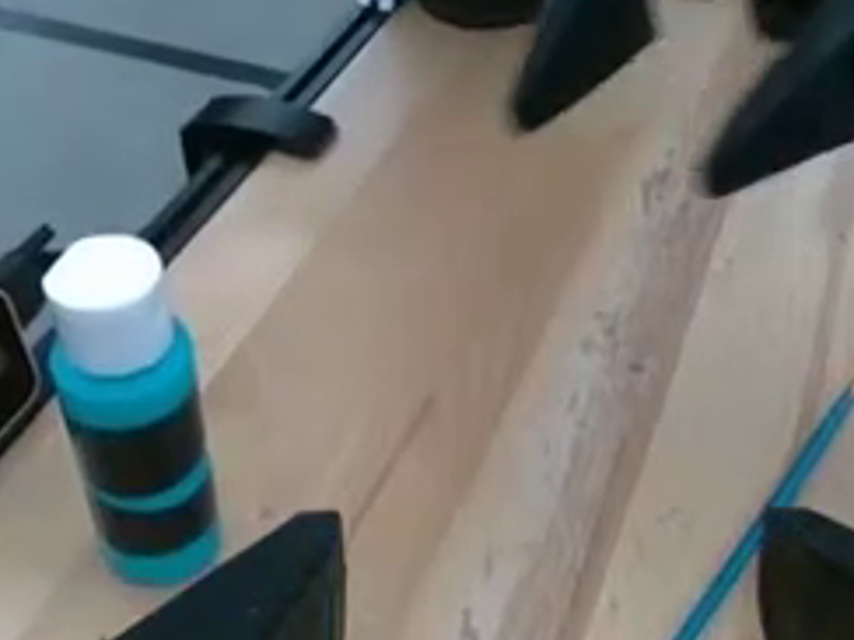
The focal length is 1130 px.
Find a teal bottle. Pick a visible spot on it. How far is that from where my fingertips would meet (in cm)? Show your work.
Where the fingertips would meet: pixel (549, 546), depth ≈ 10.9 cm
Teal bottle: pixel (127, 375), depth ≈ 26.6 cm
Forward = object depth - fingertip depth = 26.6 - 10.9 = 15.7 cm
Right of the fingertips ≈ -8.4 cm
Down from the fingertips ≈ -1.3 cm
Total distance = sqrt(forward^2 + right^2 + down^2) = sqrt(15.7^2 + (-8.4)^2 + (-1.3)^2) = 17.9 cm
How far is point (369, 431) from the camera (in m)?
0.359
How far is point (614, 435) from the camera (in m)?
0.360
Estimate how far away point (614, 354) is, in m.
0.387
